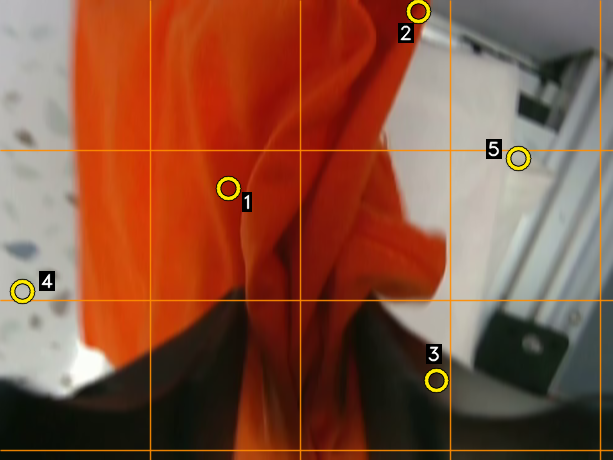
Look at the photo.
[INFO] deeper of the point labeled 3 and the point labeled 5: the point labeled 5
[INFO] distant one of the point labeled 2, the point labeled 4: the point labeled 4
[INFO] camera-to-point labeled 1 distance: 144 mm
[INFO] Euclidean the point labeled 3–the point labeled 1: 87 mm
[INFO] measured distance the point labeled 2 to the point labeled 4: 318 mm
